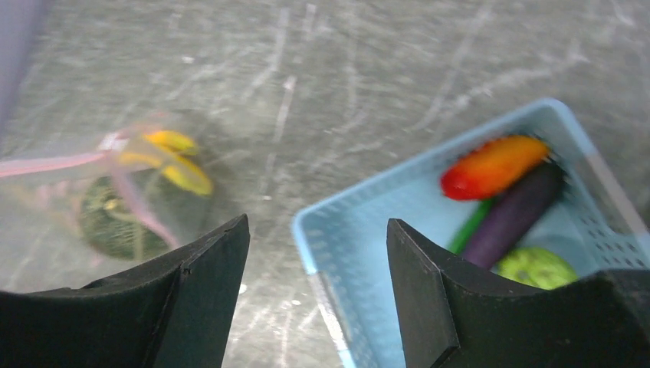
> For this image, determine the depth of the eggplant at (520, 207). Give it in cm.
34.1 centimeters.
> Compute the lateral displacement of the eggplant at (520, 207) from the center of the fingertips. Give it in cm.
20.0 centimeters right.
